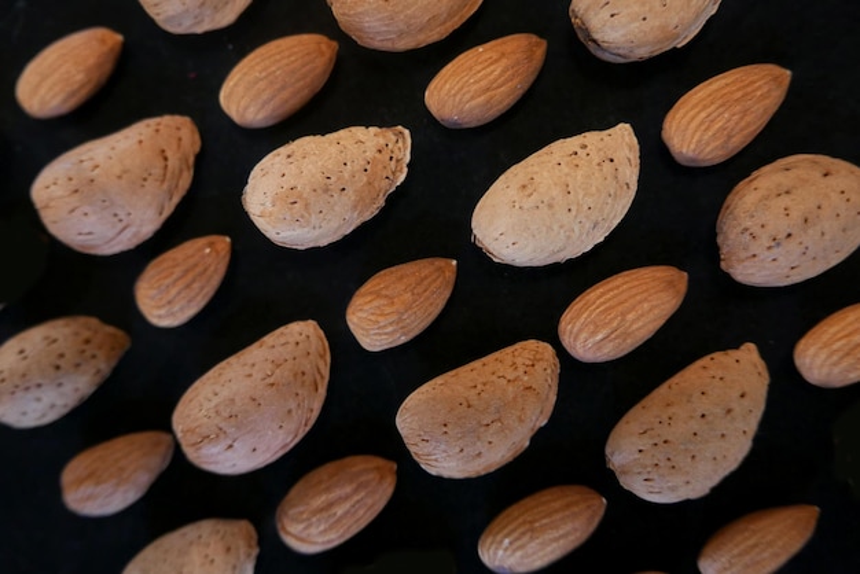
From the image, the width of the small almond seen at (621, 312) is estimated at 13 millimeters.
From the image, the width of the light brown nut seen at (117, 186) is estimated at 21 millimeters.
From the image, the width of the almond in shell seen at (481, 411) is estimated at 19 millimeters.
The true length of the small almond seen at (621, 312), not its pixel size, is 25 millimeters.
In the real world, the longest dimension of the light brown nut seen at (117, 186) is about 33 millimeters.
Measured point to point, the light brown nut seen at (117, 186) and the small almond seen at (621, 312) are 94 millimeters apart.
